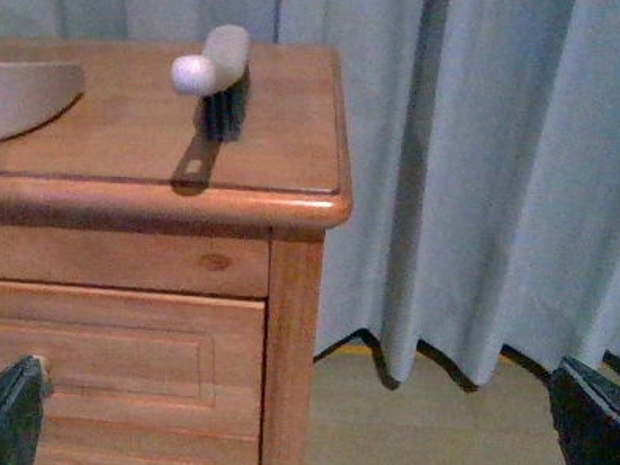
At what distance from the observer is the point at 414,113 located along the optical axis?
32.83 inches

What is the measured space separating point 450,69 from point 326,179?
39.0cm

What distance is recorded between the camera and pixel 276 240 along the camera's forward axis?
0.433 metres

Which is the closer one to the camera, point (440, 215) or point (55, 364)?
point (55, 364)

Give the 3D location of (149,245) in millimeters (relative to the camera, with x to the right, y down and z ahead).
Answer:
(-116, 9, 440)

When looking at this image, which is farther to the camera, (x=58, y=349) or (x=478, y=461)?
(x=478, y=461)

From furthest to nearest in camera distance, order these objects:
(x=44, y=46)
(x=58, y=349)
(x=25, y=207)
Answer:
1. (x=44, y=46)
2. (x=58, y=349)
3. (x=25, y=207)

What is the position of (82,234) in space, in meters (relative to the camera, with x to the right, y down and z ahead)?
(-0.164, 0.001, 0.435)

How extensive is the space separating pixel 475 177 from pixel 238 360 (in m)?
0.500

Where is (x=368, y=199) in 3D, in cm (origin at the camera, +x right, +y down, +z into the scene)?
(8.3, -4.7, 91.3)

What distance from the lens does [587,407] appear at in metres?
0.095

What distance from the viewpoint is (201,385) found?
0.525 metres

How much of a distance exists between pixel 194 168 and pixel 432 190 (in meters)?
0.458

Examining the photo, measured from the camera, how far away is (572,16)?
713 millimetres

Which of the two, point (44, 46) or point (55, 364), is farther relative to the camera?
point (44, 46)

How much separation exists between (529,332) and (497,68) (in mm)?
453

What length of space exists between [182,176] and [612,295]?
727mm

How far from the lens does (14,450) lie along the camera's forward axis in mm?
86

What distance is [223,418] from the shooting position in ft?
1.789

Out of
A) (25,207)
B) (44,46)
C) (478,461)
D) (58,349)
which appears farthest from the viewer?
(478,461)

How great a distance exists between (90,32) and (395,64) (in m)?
0.394

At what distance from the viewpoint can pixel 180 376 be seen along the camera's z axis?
1.707 ft

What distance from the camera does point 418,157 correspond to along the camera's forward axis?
2.721 ft
